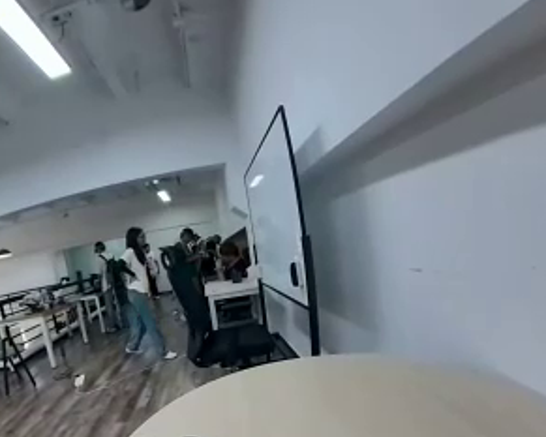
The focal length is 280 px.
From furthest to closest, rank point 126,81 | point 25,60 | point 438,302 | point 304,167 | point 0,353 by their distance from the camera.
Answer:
point 126,81 > point 25,60 > point 0,353 > point 304,167 > point 438,302

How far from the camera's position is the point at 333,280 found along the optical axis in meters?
1.80

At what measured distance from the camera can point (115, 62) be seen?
9.289 ft

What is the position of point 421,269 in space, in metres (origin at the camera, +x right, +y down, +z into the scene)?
(0.545, 0.157, 1.047)

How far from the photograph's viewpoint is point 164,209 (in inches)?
195.08

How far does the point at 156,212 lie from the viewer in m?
4.91

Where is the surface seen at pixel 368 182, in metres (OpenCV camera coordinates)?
(0.423, -0.164, 1.345)

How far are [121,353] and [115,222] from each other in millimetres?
2469

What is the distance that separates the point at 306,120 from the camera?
152.0 centimetres

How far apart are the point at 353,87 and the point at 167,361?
10.513 ft

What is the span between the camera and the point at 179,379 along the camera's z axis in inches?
95.38

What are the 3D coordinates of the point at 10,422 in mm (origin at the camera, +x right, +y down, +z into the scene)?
(-2226, 1705, 1325)

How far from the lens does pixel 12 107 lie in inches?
110.46

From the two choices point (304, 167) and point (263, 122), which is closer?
point (304, 167)

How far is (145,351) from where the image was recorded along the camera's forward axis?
3275 mm

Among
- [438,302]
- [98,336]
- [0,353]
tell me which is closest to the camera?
[438,302]

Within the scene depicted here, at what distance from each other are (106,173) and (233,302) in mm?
2184

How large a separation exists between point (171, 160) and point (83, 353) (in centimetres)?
311.4

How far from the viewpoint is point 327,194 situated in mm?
1762

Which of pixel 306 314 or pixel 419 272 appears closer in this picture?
pixel 419 272

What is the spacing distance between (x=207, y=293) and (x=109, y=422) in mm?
1568

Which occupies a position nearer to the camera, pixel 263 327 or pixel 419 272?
pixel 419 272

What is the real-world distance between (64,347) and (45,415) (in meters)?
2.41
